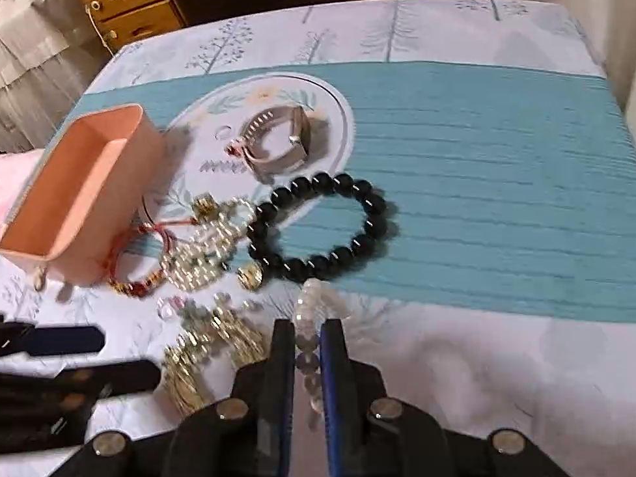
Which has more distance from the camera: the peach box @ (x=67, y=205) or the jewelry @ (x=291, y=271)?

the peach box

